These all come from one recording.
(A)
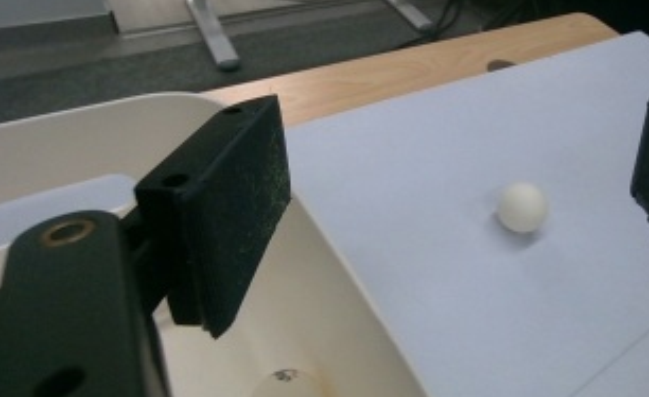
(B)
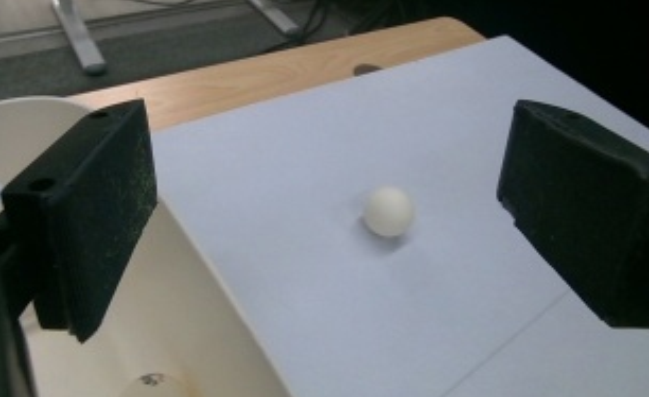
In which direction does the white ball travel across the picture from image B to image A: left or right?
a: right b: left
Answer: a
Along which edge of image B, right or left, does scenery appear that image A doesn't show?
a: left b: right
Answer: b
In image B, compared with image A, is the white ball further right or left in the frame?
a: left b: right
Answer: a
